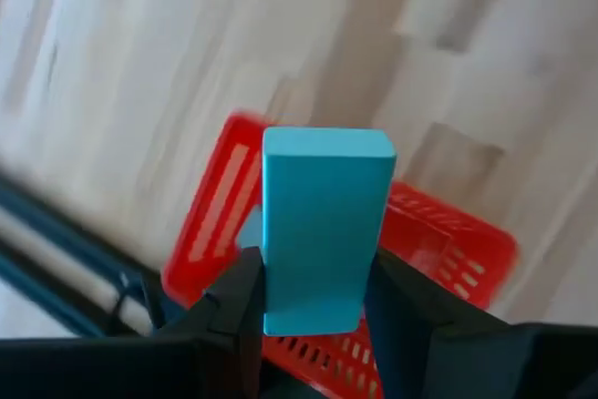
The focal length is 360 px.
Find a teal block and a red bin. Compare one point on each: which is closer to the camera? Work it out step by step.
Teal block: at (323, 211), depth ≈ 8.5 cm
Red bin: at (443, 237), depth ≈ 21.4 cm
Depths: 8.5 < 21.4
Answer: teal block
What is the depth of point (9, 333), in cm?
32.1
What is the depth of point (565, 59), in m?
0.193
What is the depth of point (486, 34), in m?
0.203
